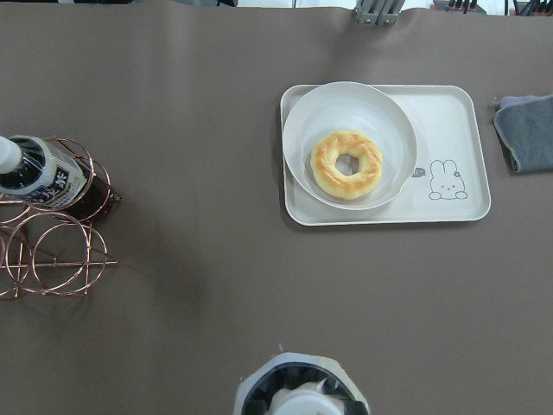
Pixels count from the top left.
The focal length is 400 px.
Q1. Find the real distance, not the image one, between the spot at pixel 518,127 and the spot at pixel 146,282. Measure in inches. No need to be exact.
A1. 24 inches.

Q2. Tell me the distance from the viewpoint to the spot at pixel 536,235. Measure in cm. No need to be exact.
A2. 60 centimeters.

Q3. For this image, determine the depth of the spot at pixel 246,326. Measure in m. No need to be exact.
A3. 0.53 meters.

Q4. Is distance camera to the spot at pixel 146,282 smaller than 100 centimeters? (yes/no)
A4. Yes.

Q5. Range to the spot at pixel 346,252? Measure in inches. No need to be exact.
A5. 22 inches.

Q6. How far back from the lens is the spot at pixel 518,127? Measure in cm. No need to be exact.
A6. 64 centimeters.

